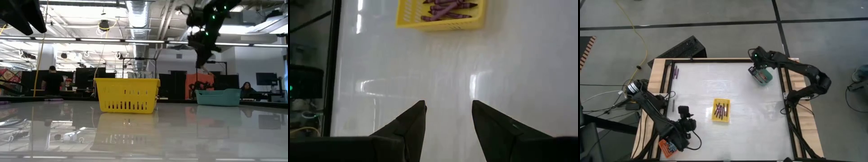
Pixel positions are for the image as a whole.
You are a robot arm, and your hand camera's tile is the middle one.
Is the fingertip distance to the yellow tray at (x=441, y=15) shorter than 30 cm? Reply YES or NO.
YES
